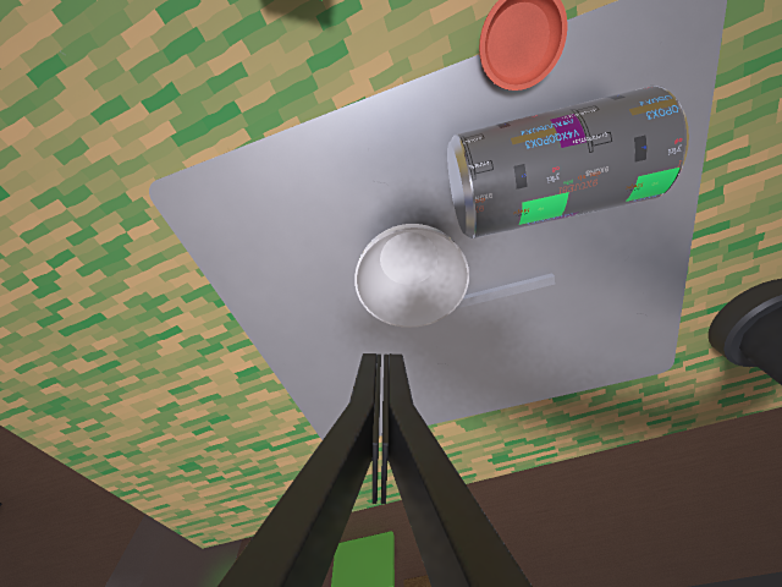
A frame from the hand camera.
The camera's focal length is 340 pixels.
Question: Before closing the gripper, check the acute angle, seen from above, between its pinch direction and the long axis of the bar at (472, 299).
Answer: approximately 18 degrees

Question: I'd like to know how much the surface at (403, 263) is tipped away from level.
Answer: approximately 0 degrees

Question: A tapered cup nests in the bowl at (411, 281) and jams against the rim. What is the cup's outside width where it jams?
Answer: approximately 8.2 centimetres

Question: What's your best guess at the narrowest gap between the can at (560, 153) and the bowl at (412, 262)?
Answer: approximately 0.8 centimetres

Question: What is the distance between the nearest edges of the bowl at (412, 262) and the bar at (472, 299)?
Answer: approximately 2.4 centimetres

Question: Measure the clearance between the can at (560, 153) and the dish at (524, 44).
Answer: approximately 1.8 centimetres

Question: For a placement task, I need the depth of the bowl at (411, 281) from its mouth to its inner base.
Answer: approximately 3.7 centimetres

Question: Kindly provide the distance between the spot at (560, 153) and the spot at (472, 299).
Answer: approximately 14.4 centimetres

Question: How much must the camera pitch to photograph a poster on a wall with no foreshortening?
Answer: approximately 58 degrees

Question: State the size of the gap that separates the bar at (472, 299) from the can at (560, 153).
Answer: approximately 7.1 centimetres

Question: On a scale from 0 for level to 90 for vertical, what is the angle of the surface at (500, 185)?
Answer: approximately 12 degrees

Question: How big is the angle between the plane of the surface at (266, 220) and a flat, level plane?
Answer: approximately 0 degrees

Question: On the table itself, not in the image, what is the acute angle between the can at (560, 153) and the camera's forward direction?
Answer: approximately 78 degrees

